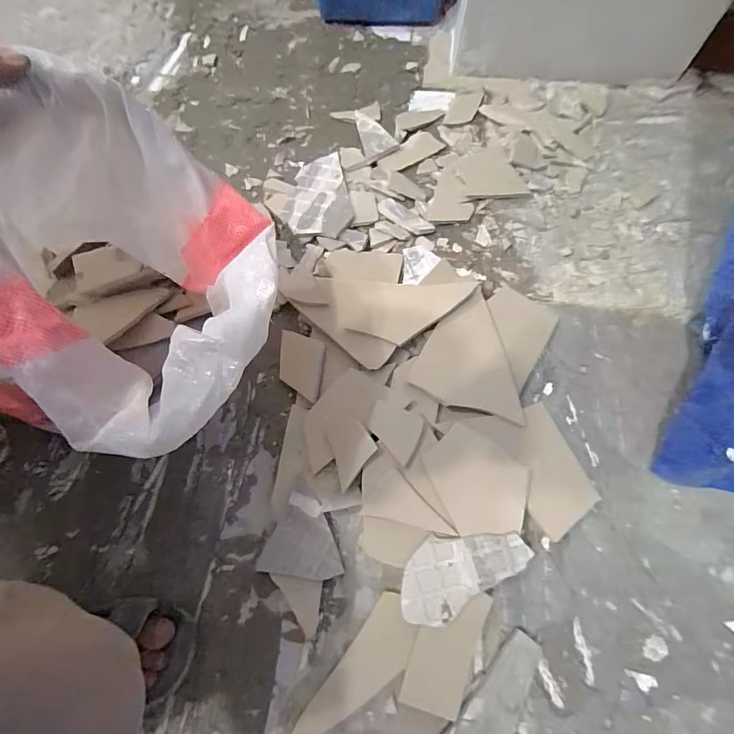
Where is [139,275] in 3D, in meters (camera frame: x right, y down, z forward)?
(-0.331, -0.133, 0.595)

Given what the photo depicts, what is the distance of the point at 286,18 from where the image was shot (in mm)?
946

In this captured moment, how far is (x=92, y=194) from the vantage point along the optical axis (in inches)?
17.17

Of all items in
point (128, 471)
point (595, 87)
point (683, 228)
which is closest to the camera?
point (128, 471)

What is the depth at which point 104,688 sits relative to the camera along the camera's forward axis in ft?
0.76

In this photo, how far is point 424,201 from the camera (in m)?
0.74

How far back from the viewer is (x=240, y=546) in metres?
0.56

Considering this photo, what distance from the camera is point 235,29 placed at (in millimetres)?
943

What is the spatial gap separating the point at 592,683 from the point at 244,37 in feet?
4.41

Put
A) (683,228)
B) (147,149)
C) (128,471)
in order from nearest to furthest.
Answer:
(147,149) → (128,471) → (683,228)

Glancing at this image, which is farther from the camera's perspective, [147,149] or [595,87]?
[595,87]

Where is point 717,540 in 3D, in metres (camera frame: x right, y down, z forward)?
(0.428, 0.211, 0.551)

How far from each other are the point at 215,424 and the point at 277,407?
0.09m

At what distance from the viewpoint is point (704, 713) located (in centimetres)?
50.8

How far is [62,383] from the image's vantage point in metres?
0.34

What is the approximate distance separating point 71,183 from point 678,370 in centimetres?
82.7

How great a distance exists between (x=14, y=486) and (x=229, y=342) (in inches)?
17.53

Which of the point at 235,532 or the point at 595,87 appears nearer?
the point at 235,532

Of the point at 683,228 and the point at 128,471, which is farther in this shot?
the point at 683,228

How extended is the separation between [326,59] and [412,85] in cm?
21.9

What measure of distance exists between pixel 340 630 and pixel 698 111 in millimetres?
1095

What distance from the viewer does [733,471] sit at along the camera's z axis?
0.58 metres

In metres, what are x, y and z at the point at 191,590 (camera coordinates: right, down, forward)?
(-0.220, 0.277, 0.533)
